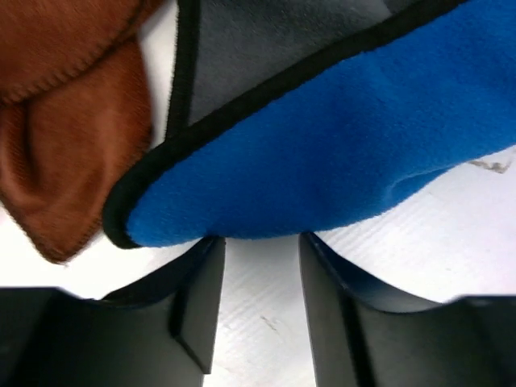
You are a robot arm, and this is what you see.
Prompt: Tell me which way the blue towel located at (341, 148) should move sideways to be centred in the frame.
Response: left

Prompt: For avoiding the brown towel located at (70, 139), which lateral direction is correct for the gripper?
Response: right

